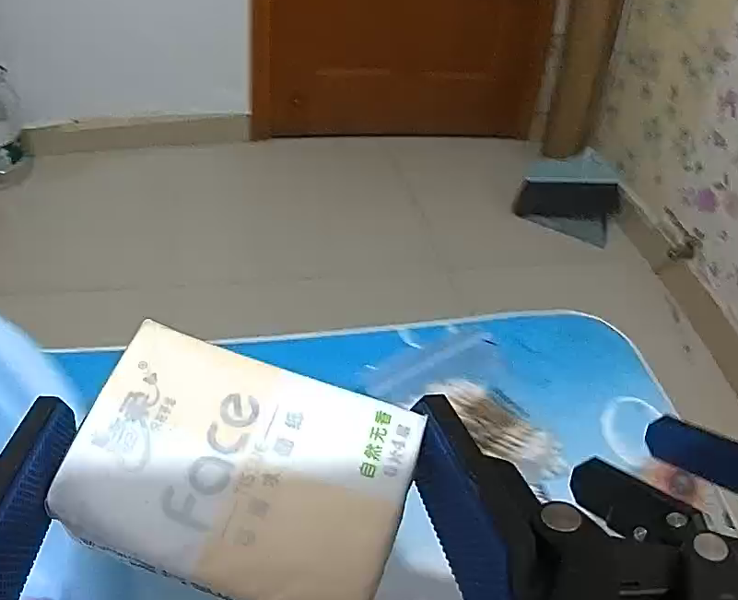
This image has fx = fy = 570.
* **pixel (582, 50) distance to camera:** 1.415m
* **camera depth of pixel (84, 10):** 1.159m
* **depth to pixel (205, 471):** 0.096m
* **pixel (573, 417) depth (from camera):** 0.309m
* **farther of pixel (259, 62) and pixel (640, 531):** Pixel (259, 62)
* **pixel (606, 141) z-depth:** 1.512m
